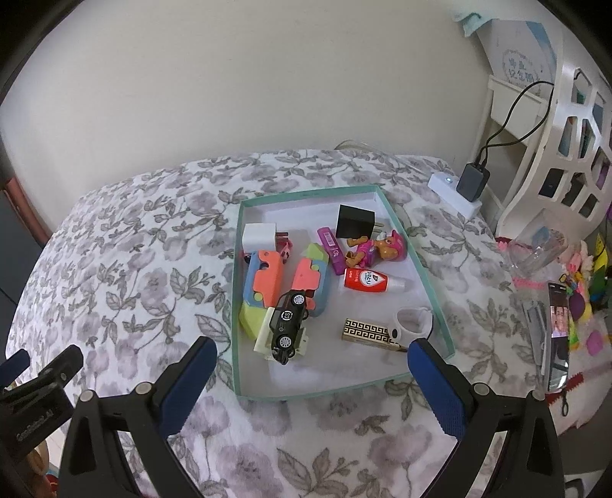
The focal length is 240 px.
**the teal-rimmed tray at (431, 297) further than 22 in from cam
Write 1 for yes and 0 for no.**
0

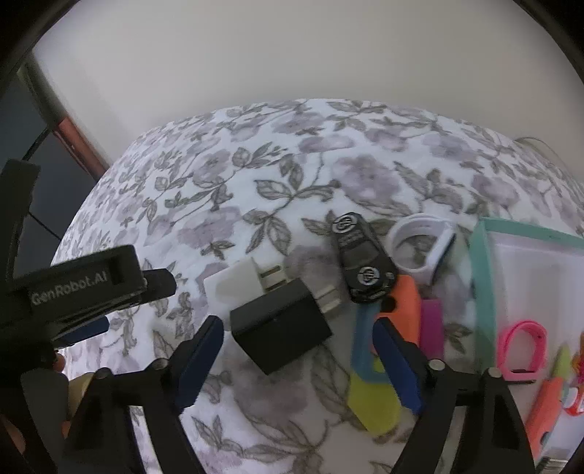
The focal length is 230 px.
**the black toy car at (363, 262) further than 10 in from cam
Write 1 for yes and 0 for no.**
0

